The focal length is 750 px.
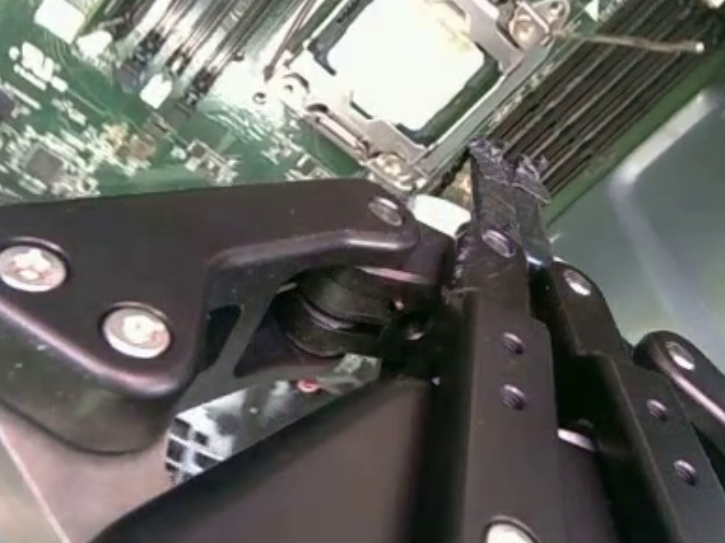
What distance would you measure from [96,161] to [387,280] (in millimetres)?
208

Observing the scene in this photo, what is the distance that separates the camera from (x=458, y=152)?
27.8 cm

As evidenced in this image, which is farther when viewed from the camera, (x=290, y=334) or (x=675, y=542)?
(x=290, y=334)

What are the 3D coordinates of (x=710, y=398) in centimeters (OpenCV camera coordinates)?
(5.1, 1.9, 10.5)

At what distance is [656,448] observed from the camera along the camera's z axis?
0.273 ft

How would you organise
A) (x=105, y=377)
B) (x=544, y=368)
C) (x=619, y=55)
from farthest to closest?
1. (x=619, y=55)
2. (x=544, y=368)
3. (x=105, y=377)

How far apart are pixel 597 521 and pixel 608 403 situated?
17 millimetres

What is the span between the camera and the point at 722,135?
0.247m

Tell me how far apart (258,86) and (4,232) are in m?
0.199

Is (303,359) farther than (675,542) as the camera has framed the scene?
Yes

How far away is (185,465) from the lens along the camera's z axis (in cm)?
34.9

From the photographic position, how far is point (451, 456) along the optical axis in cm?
7.2

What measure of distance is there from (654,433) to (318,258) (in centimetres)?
4.8

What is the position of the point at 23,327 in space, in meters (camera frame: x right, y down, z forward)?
(-0.029, 0.005, 0.068)

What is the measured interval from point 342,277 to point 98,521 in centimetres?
4.9

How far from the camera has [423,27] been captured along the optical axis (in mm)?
244

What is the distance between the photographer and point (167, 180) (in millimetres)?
289

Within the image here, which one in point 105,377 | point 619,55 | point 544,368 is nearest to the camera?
point 105,377

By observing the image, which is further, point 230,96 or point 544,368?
point 230,96

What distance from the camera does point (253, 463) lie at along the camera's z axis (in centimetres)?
7.1

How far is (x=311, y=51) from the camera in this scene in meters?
0.252

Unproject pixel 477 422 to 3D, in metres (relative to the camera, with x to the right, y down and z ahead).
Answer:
(0.012, 0.015, 0.076)
